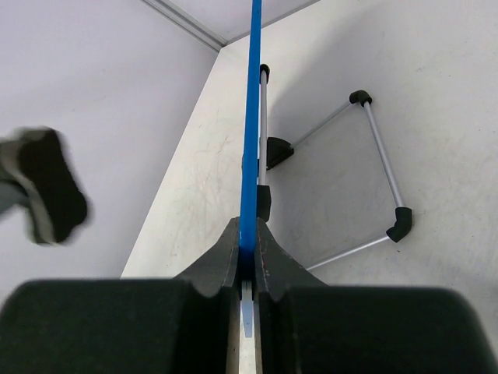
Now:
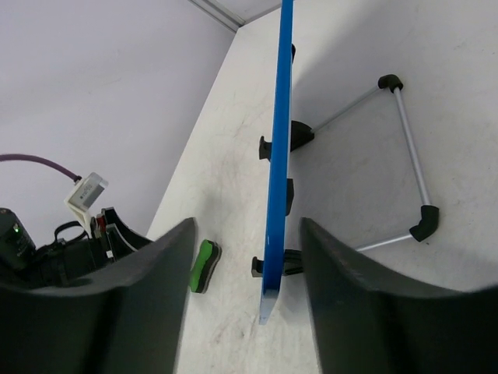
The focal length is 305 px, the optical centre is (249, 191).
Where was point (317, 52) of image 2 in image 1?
[295, 72]
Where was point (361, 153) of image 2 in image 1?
[337, 166]
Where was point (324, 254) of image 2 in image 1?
on the gripper
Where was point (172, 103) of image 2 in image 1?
[156, 120]
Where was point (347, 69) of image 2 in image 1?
[323, 88]
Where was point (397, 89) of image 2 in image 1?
[367, 103]
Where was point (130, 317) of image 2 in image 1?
on the gripper
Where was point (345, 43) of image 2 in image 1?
[321, 63]
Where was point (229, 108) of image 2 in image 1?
[212, 125]
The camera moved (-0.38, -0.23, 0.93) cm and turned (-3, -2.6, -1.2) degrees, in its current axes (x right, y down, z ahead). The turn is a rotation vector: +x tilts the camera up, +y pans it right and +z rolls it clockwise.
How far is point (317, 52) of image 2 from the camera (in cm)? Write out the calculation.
Same point in image 1: (295, 72)
Lens distortion: small
Corrected for the turn = (295, 72) rotated by (3, 2.6, 1.2) degrees = (313, 53)
Parallax in x = 313 - 317 = -4 px, too small to triangulate
Depth ≈ 40.2 cm
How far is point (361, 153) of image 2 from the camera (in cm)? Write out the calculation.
Same point in image 1: (337, 166)
Lens distortion: small
Corrected for the turn = (337, 166) rotated by (3, 2.6, 1.2) degrees = (353, 151)
Parallax in x = 353 - 361 = -8 px, too small to triangulate
Depth ≈ 27.8 cm
